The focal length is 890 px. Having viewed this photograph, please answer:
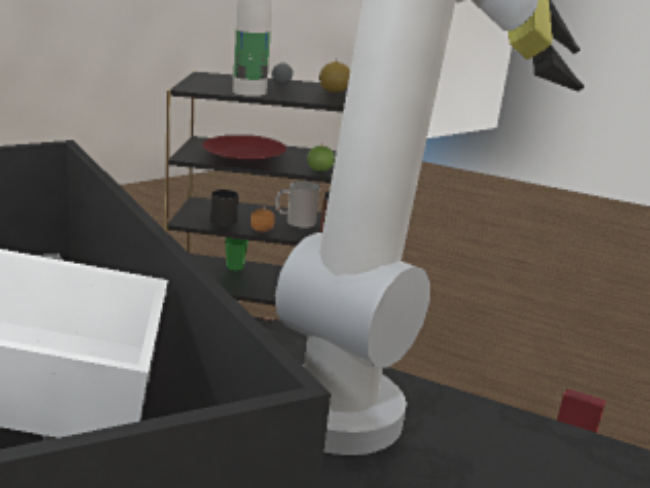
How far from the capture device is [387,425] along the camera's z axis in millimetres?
884

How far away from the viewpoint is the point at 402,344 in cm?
87.8

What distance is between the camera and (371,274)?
32.83 inches

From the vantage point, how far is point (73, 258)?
1.07 meters

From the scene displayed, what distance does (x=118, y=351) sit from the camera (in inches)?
29.39

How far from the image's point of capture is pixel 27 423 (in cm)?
61.4
